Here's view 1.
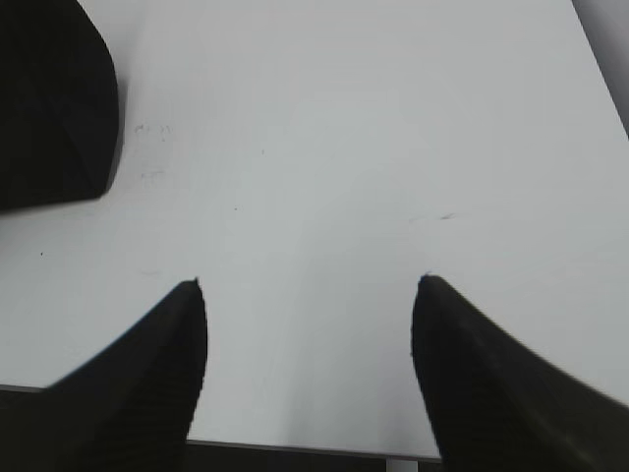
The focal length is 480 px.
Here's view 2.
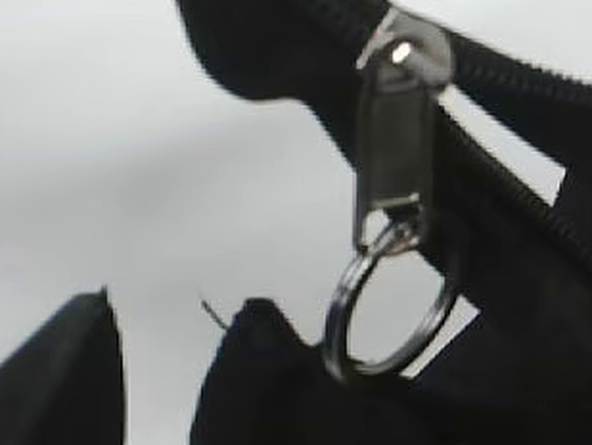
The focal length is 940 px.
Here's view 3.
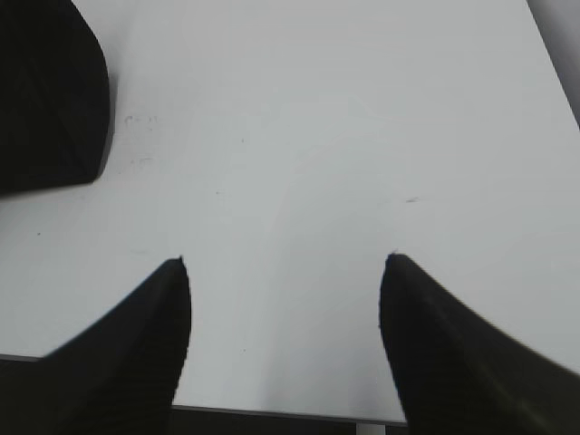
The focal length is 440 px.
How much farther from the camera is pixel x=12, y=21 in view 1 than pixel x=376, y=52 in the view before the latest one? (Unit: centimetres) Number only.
18.7

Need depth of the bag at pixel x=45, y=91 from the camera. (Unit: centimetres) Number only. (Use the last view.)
32.9

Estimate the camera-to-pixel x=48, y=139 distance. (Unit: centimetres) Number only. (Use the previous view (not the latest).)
36.8

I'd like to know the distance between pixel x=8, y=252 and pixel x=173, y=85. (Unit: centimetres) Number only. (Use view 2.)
8.9

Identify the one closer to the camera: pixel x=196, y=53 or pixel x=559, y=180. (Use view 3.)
pixel x=559, y=180

